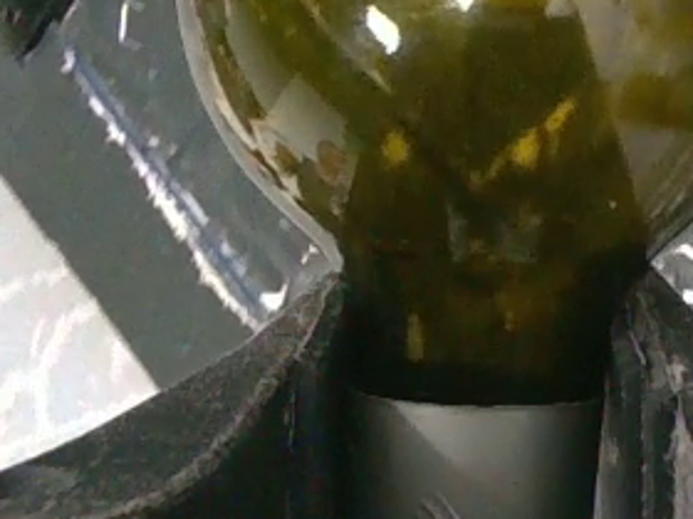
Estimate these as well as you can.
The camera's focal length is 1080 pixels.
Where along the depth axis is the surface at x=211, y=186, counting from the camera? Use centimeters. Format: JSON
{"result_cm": 32}
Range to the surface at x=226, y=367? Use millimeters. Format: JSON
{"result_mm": 108}
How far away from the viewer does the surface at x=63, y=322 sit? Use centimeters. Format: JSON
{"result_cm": 38}
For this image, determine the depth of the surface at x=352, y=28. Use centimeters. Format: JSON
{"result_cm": 10}
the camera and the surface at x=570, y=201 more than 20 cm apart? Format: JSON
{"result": false}
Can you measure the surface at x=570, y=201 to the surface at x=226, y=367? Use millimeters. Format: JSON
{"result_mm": 37}
